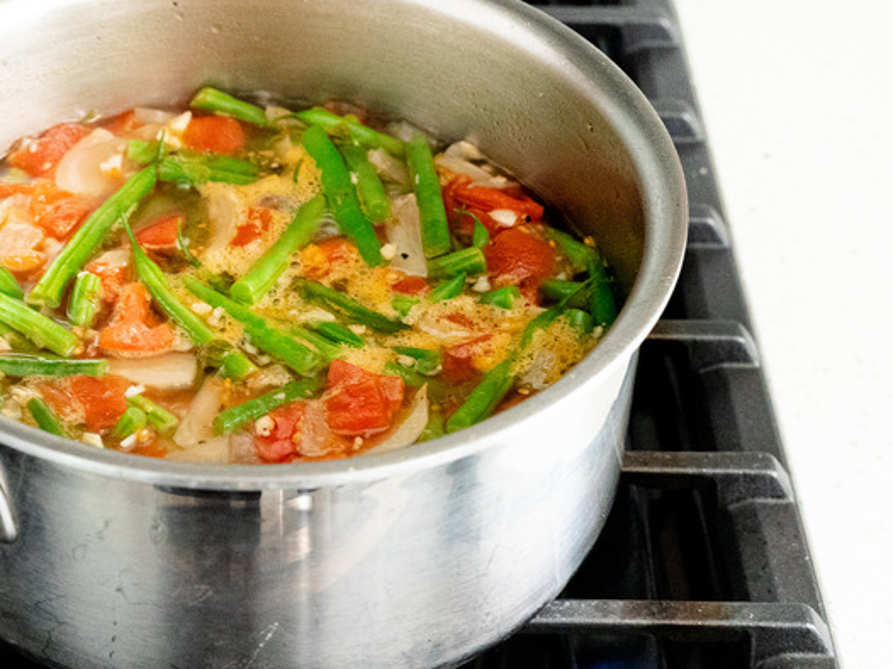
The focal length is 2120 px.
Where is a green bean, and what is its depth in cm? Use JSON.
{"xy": [5, 309], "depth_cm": 53.0}
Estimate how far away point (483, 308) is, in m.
0.541
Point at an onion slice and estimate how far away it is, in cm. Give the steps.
Location: (158, 371)
Edge pixels: (107, 367), (197, 372)
Apparent size = √((197 − 107)² + (372 − 367)²) = 90 px
True size ≈ 2.2 cm
Distance from the camera = focal length × true size / apparent size = 2120 × 2.2 / 90 = 51.8 cm
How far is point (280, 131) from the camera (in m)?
0.605
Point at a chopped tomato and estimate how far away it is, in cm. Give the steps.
Location: (493, 202)
Edge pixels: (443, 191), (542, 216)
Apparent size = √((542 − 443)² + (216 − 191)²) = 102 px
True size ≈ 2.8 cm
Distance from the camera = focal length × true size / apparent size = 2120 × 2.8 / 102 = 58.2 cm
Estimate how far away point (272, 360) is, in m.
0.523
